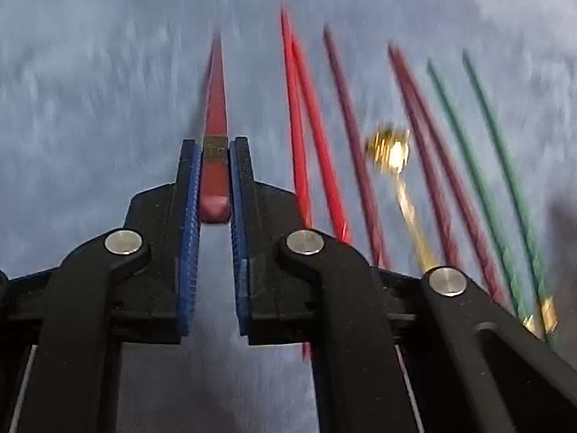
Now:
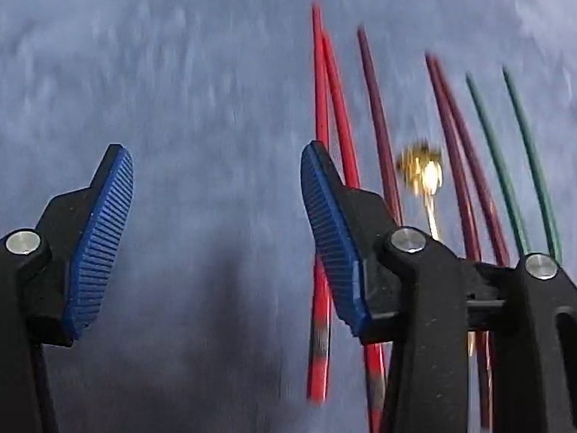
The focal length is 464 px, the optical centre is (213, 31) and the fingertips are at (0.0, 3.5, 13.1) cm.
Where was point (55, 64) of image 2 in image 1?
[56, 85]
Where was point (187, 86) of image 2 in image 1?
[174, 95]
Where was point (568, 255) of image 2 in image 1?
[535, 218]
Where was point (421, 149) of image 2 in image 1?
[386, 132]
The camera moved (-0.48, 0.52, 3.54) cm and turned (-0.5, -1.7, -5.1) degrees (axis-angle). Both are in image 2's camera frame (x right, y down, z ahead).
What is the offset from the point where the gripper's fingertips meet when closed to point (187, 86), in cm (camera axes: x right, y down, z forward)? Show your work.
In image 1: (174, 95)
Lens distortion: small
Without the rotation = (174, 95) rotated by (0.5, 1.7, 5.1) degrees = (183, 88)
Disparity in x = 183 - 187 = -4 px, too small to triangulate
Depth ~ 25.7 cm
Right of the camera = (x - centre x) * depth / focal length = (187 - 213) * 25.7 / 464 = -1.4 cm
Down from the camera = (y - centre y) * depth / focal length = (86 - 31) * 25.7 / 464 = 3.0 cm
Offset = (right, down, depth) - fingertips = (-1.4, 3.0, 25.7) - (0.0, 3.5, 13.1) = (-1.4, -0.5, 12.6) cm
Between the fingers? no
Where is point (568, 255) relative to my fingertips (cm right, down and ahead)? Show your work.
In image 1: (535, 218)
Lens distortion: too large to triangulate
Depth ~ 19.3 cm
Right of the camera ~ 21.4 cm
Down from the camera ~ 13.5 cm
Offset = (right, down, depth) - fingertips = (21.4, 13.5, 19.3) - (0.0, 3.5, 13.1) = (21.4, 10.0, 6.2) cm
Between the fingers? no
